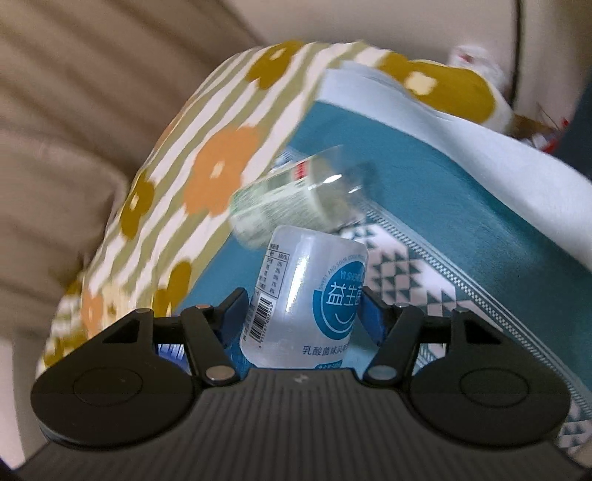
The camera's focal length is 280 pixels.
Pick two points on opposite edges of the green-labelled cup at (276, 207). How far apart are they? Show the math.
Actual size ~ 11.8 cm
Endpoints: (230, 223), (361, 180)
Size in pixels = sqrt((361 - 230)**2 + (223 - 180)**2) = 138 px
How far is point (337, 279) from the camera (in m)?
0.12
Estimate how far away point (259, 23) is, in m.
0.90
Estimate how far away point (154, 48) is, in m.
0.88
